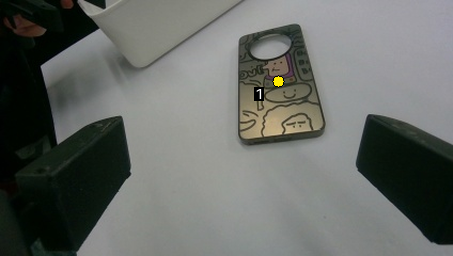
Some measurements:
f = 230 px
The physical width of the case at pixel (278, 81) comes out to 77 millimetres.
